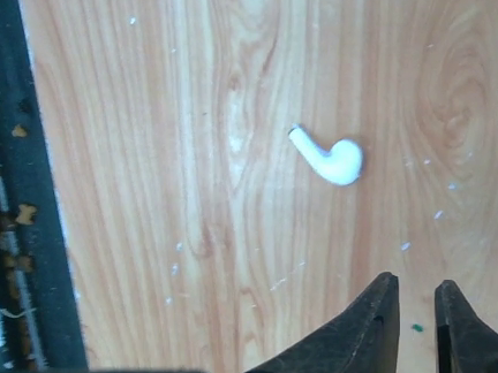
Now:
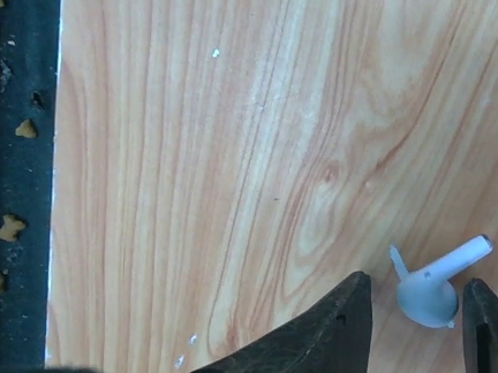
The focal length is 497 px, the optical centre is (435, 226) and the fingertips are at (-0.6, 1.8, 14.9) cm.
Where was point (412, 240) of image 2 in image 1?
[305, 114]
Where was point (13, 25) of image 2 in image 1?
out of view
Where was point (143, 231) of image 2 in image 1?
[120, 167]
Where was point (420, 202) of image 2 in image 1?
[300, 85]
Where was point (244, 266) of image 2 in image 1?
[198, 173]
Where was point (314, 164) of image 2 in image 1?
[221, 79]
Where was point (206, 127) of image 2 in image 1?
[142, 77]
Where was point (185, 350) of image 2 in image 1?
[175, 258]
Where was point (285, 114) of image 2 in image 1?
[191, 50]
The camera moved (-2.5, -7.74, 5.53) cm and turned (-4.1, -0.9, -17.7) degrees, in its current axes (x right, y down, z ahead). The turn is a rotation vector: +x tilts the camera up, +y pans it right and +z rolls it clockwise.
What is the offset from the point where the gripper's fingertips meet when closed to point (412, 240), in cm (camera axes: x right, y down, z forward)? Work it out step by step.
In image 1: (305, 114)
Lens distortion: small
With the camera's turn undone = (305, 114) rotated by (4.1, 0.9, 17.7) degrees = (357, 43)
Shift in y = 43 - 240 = -197 px
Pixels from centre = 43 - 226 = -183 px
Depth = (focal length × move down - pixels from centre × move ahead) / shift = (497 × (-7.74) - (-183) × 5.53) / (-197) = (-3846.78 - (-1011.99)) / (-197) = -2834.79 / (-197) = 14.4 cm
Right of the camera = (x - centre x) × depth / focal length = (412 - 435) × 14.4 / 497 = -0.7 cm
Down from the camera = (y - centre y) × depth / focal length = (240 - 226) × 14.4 / 497 = 0.4 cm
From the fingertips = (right, down, depth) - fingertips = (-0.7, 0.4, 14.4) - (-0.6, 1.8, 14.9) = (-0.1, -1.4, -0.5) cm
Would the fingertips close on that exact spot? maybe
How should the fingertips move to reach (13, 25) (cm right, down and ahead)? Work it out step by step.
In image 1: out of view, so can't triangulate
Depth by eye ≈ 14.0 cm
Right of the camera ≈ -12.1 cm
Down from the camera ≈ -5.7 cm
From the fingertips = (right, down, depth) - fingertips = (-12.1, -5.7, 14.0) - (-0.6, 1.8, 14.9) = (-11.5, -7.5, -0.9) cm
Would the fingertips close on that exact spot? no
